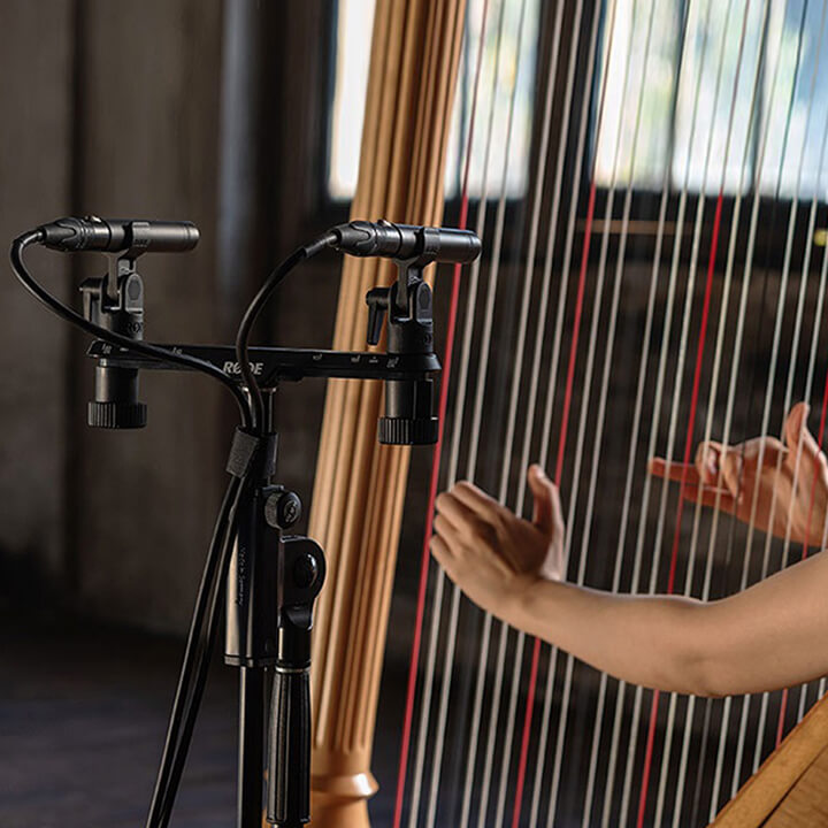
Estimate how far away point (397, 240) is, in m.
2.305
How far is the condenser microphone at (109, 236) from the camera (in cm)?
235.1
